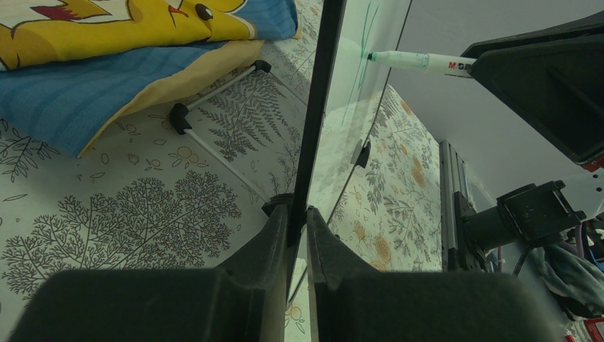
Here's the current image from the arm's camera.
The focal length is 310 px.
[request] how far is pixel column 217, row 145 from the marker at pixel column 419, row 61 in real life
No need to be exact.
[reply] 16 centimeters
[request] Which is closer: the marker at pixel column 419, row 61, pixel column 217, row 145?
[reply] The marker at pixel column 419, row 61
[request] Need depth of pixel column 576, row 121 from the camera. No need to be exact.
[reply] 16 centimeters
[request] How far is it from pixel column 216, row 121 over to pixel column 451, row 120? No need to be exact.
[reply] 66 centimeters
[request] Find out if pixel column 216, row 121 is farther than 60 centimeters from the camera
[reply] No
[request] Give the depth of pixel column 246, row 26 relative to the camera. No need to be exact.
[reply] 32 centimeters
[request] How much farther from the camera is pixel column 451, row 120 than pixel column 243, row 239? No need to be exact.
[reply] 52 centimeters
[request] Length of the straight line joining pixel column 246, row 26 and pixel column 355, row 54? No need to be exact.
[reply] 24 centimeters
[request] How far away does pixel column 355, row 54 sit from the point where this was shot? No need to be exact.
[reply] 13 centimeters
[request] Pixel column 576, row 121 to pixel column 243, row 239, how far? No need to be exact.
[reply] 21 centimeters
